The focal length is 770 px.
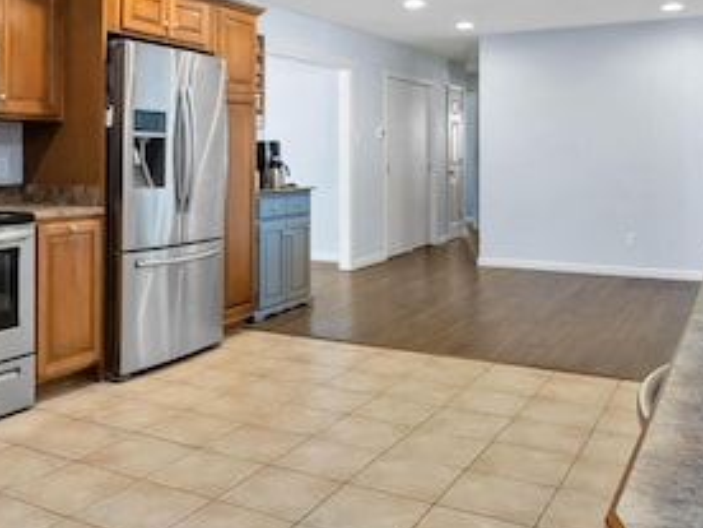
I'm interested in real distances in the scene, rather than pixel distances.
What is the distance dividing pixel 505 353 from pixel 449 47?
4.96 metres

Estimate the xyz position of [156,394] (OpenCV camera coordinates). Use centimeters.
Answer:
(-93, 61, 368)

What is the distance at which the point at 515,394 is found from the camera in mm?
3714

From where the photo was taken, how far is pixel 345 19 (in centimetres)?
659

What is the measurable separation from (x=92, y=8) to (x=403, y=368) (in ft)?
7.96

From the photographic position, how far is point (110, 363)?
12.7 ft

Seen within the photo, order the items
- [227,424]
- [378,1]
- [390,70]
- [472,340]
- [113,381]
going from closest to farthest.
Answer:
[227,424]
[113,381]
[472,340]
[378,1]
[390,70]

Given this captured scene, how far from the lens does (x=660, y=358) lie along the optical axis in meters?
4.36

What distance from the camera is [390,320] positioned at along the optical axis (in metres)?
5.29

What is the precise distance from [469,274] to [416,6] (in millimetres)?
2524

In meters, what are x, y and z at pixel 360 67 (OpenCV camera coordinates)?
(0.07, -1.91, 7.32)

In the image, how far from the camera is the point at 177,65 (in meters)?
3.95

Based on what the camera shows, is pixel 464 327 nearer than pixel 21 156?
No

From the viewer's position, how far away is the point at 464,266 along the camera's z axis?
769cm

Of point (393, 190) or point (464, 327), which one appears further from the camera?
point (393, 190)

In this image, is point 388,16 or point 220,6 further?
point 388,16

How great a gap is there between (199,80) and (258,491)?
92.5 inches

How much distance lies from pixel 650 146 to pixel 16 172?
5455mm

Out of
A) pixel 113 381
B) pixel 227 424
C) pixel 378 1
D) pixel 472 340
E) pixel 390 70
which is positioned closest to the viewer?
pixel 227 424

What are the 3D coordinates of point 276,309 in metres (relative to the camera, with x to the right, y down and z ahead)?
(-0.53, 0.30, 5.36)

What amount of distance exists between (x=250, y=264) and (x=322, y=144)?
3.23m

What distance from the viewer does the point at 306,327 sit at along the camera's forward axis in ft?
16.5

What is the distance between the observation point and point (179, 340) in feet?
13.6
